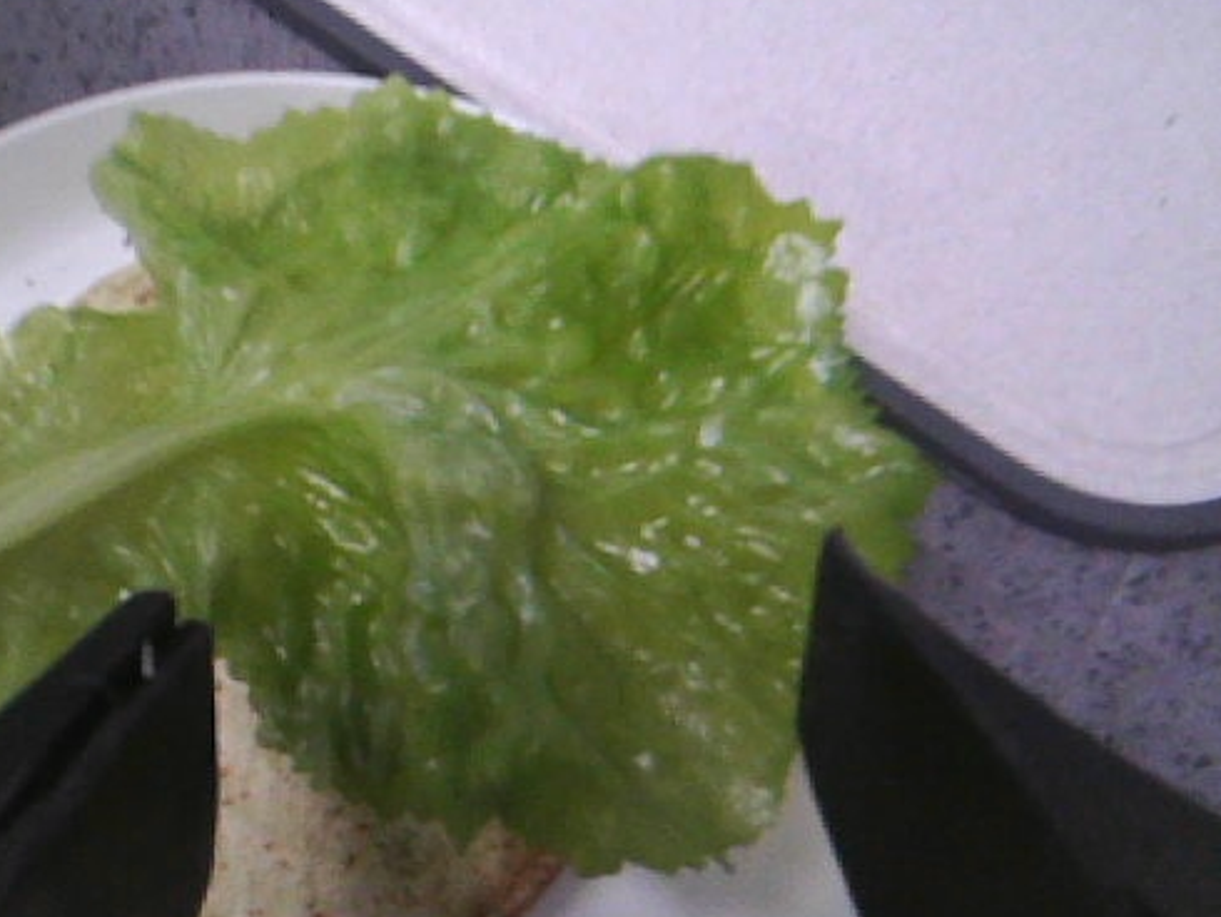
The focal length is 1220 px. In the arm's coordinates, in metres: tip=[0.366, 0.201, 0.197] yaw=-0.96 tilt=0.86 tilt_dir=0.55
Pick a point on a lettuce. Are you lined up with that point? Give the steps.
Lettuce: at (434, 469)
Spot straight below the gripper: (492, 749)
Error right in the picture ≈ -0.007 m
Error up in the picture ≈ 0.034 m
Picture right, in the arm's axes = (cos(yaw), sin(yaw)) = (cos(-0.96), sin(-0.96)) = (0.574, -0.819)
Picture up, in the arm's axes = (-sin(yaw), cos(yaw)) = (0.819, 0.574)
Move = error right × picture right + error up × picture up = -0.007 × (0.574, -0.819) + 0.034 × (0.819, 0.574) = (0.024, 0.025) m
Target = tip + move = (0.366, 0.201) + (0.024, 0.025) = (0.390, 0.226) m
Distance to move = √(0.024² + 0.025²) = 0.035 m
Lined up (within 0.02 m)? 0.035 ≥ 0.02, so no
